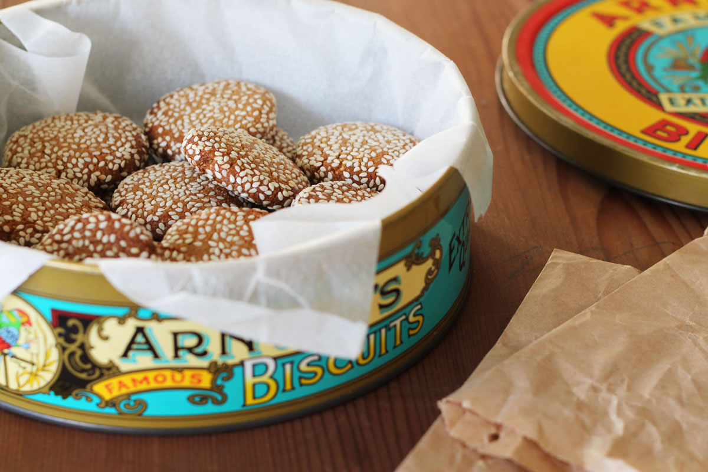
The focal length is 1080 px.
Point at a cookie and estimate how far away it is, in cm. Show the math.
Pixel: (169, 195)
Opposite edges: (110, 202), (239, 198)
Span in the image = sqrt((239 - 110)**2 + (202 - 198)**2) = 129 px
True span ~ 5.2 cm
Depth = focal length * true span / span in the image = 1080 * 5.2 / 129 = 43.5 cm
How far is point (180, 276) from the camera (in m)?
0.32
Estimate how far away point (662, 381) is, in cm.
36.3
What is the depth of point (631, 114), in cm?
51.1
